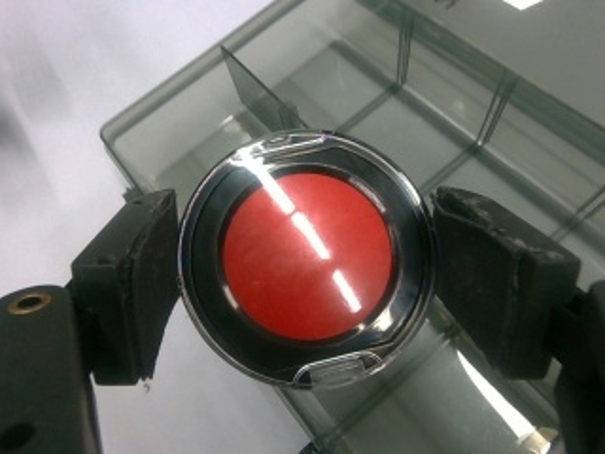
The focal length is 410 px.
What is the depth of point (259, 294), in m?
0.086
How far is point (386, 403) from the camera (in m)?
0.147
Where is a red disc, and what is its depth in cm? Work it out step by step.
Position in the image: (307, 252)
Endpoints: (246, 200), (370, 314)
Size in the image = sqrt((370 - 246)^2 + (314 - 200)^2) = 168 px
Physical size: about 3.6 cm
Depth = focal length * physical size / size in the image = 410 * 3.6 / 168 = 8.8 cm
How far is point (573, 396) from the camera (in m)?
0.064
